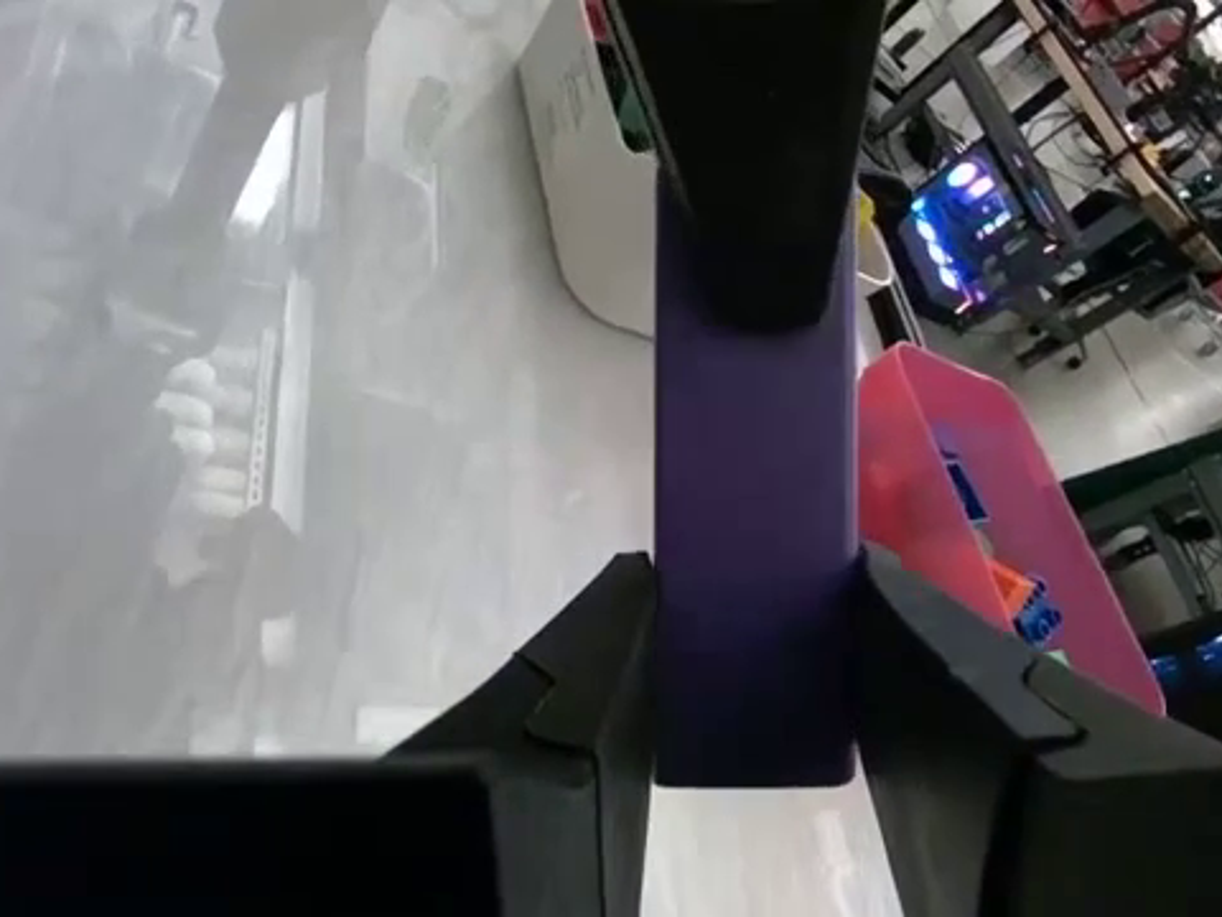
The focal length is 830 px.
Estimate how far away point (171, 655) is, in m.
0.191
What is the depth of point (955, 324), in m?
3.215
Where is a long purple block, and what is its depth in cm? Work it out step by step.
Pixel: (754, 390)
Endpoints: (658, 483), (854, 483)
Size in the image = 854 - 658 = 196 px
Physical size ≈ 2.3 cm
Depth = focal length * physical size / size in the image = 830 * 2.3 / 196 = 9.7 cm
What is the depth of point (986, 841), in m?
0.065
